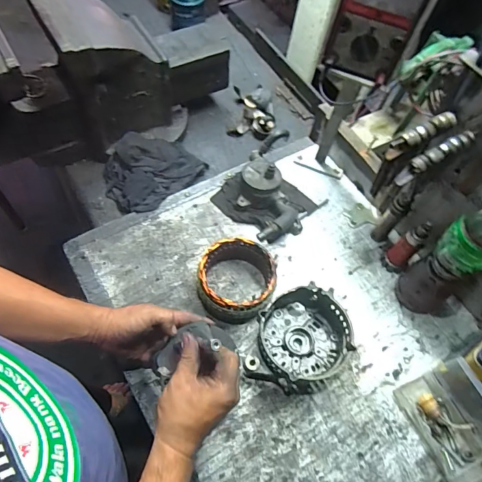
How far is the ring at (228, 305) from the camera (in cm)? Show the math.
Endpoints: (236, 237), (236, 324)
Real size ≈ 15.0 cm
Apparent size = 324 − 237 = 87 px
Focal length ≈ 380 px
Distance from the camera = focal length × real size ÷ apparent size = 380 × 15.0 ÷ 87 = 65.5 cm
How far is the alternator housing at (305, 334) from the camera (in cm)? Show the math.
Endpoints: (242, 359), (346, 359)
Real size ≈ 16.7 cm
Apparent size = 346 − 242 = 104 px
Distance from the camera = focal length × real size ÷ apparent size = 380 × 16.7 ÷ 104 = 61.0 cm
